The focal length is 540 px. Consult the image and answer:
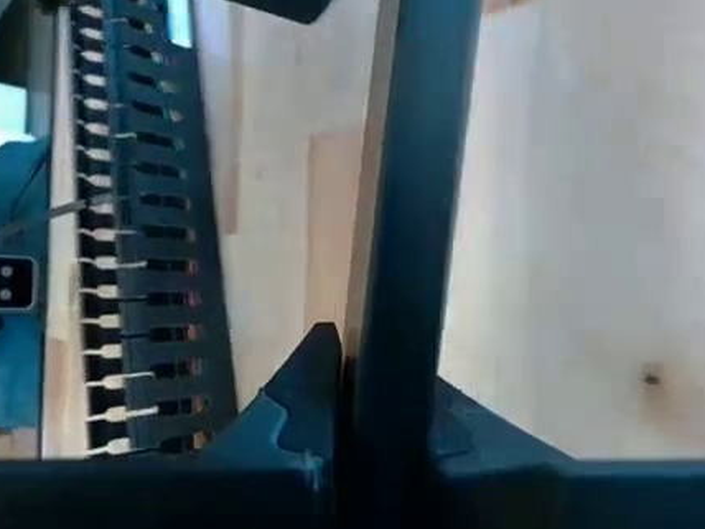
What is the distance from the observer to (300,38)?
0.686 feet

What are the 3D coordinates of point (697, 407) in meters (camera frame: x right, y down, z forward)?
(0.069, 0.029, 0.114)

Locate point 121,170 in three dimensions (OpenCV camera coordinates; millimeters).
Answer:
(-103, -42, 227)

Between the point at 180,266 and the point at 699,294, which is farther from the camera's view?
the point at 180,266

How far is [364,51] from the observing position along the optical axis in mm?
184

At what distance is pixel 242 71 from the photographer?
0.782 feet

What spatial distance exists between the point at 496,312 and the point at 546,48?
68 mm

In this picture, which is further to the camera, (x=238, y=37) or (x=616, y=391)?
(x=238, y=37)

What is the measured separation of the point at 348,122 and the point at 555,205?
0.081 meters

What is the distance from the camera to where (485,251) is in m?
0.149

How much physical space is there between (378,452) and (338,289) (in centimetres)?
12.6

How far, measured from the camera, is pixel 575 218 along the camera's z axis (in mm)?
133

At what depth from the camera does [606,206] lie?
12.8 centimetres

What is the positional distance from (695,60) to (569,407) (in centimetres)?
8.0

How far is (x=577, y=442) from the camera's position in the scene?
13.0 centimetres

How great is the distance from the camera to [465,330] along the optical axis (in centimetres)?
15.2

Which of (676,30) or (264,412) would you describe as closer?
(264,412)
